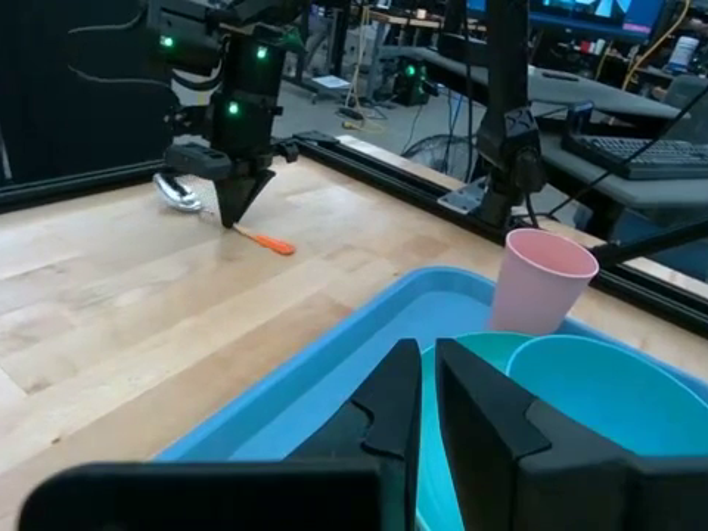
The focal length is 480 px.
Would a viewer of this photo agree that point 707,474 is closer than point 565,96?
Yes

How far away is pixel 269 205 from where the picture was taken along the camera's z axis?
63.9 cm

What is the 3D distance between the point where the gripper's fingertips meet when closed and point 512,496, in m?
0.050

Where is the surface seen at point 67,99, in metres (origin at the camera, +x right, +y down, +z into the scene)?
(-1.257, -0.729, 2.154)

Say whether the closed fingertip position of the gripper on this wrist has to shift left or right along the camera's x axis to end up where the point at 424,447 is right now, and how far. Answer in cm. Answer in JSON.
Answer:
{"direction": "right", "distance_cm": 3.4}

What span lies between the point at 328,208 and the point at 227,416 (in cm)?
39.9

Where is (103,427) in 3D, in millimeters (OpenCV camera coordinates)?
(-163, 105, 317)

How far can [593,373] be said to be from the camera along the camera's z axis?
1.134 ft

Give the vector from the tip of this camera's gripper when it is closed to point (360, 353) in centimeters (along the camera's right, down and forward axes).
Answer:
(-0.9, 5.7, 31.0)

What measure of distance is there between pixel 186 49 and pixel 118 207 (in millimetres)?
213

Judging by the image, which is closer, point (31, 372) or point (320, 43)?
point (31, 372)

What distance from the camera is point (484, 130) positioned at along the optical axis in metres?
0.617

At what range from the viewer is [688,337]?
0.540 meters

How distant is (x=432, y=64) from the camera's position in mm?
1244

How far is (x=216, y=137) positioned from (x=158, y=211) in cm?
12.9

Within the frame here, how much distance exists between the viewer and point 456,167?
2.250 m

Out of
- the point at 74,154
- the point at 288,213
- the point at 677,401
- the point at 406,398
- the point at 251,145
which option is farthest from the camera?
the point at 74,154

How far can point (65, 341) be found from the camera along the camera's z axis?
0.376 m

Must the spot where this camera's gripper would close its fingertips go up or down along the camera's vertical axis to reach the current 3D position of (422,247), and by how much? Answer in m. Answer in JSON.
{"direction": "up", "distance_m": 0.044}

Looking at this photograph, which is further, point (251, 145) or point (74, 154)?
point (74, 154)

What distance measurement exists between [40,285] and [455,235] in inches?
19.00

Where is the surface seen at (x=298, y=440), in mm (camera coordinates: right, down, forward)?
(-38, 121, 331)

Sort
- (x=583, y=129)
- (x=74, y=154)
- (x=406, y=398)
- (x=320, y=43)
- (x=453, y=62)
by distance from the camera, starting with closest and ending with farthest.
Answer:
1. (x=406, y=398)
2. (x=583, y=129)
3. (x=453, y=62)
4. (x=74, y=154)
5. (x=320, y=43)

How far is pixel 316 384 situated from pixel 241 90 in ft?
1.000

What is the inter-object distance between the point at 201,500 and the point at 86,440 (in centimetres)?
32.5

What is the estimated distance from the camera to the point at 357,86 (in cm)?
481.2

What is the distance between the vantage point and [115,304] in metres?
0.423
